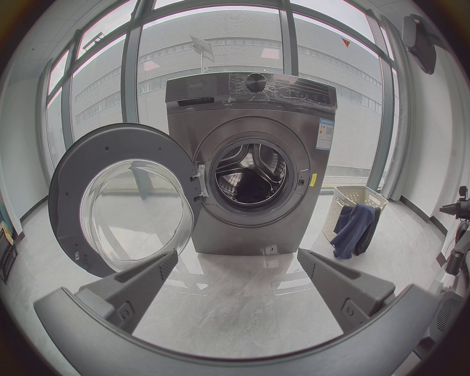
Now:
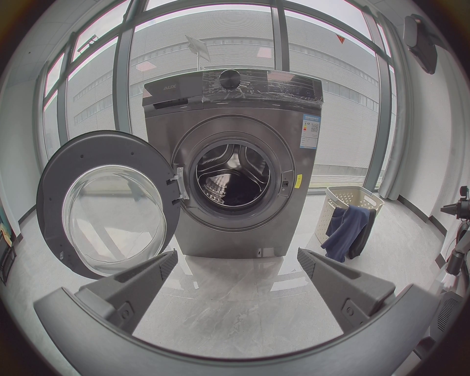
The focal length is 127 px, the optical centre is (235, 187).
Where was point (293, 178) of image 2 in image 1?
[308, 177]
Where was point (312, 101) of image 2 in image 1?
[328, 107]
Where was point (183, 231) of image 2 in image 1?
[199, 229]
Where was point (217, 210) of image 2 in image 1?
[234, 207]
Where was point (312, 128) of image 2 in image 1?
[327, 131]
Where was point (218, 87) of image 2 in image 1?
[245, 89]
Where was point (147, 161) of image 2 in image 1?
[173, 157]
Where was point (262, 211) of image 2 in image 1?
[278, 208]
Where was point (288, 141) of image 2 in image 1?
[306, 142]
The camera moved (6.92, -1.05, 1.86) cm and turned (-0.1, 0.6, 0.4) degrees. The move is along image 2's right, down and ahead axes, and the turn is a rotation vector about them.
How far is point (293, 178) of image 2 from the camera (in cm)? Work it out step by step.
Match in image 1: (308, 177)
Lens distortion: too large to triangulate
Estimated depth ~ 43.4 cm
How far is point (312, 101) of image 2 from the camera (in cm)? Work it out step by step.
Match in image 1: (328, 107)
Lens distortion: too large to triangulate
Estimated depth ~ 30.3 cm
